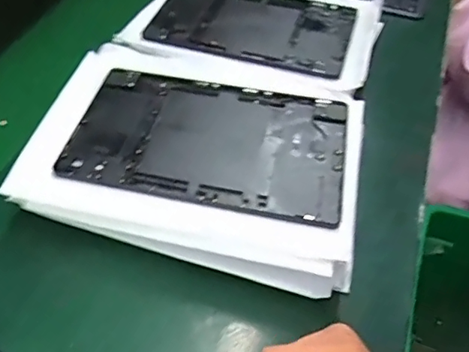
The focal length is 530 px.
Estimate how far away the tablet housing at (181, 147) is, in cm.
47.0
